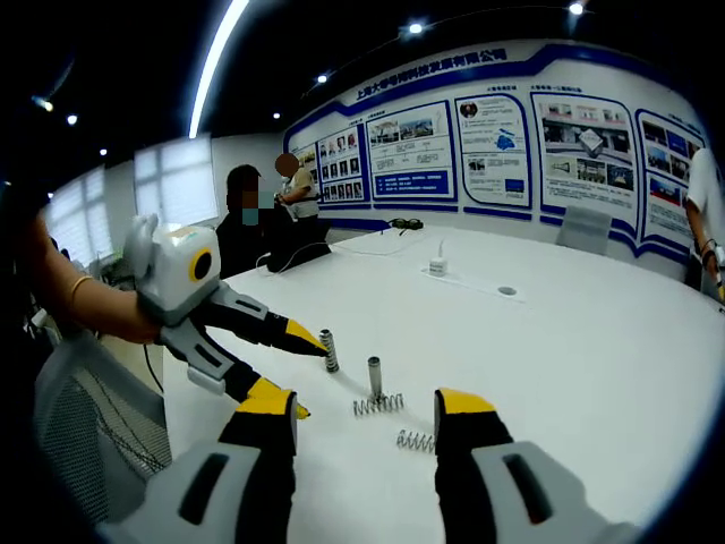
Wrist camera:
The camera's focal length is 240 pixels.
Question: For this image, determine the depth of the surface at (395, 127).
Answer: About 7.5 feet.

Question: Okay, the surface at (457, 315) versus the surface at (420, 121): which one's closer to the camera?
Answer: The surface at (457, 315).

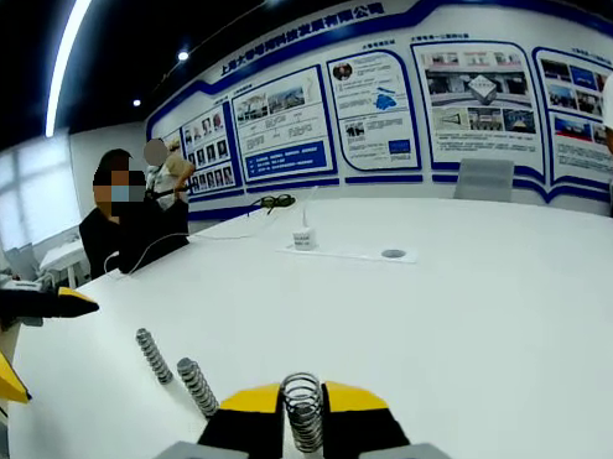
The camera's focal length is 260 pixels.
Question: For this image, determine the depth of the surface at (297, 73).
Answer: About 7.2 feet.

Question: Okay, the surface at (337, 43) versus the surface at (321, 204): which one's closer to the camera?
Answer: The surface at (321, 204).

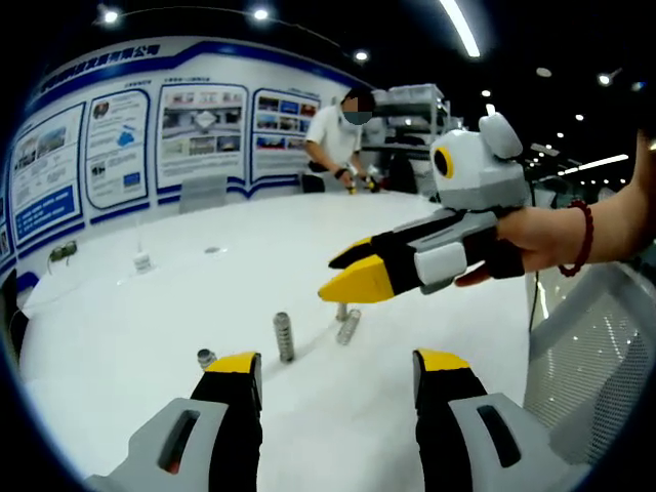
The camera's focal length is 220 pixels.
Question: For this image, determine the depth of the surface at (222, 300).
Answer: About 0.9 feet.

Question: Okay, the surface at (207, 157) versus the surface at (336, 342): which one's closer to the camera?
Answer: The surface at (336, 342).

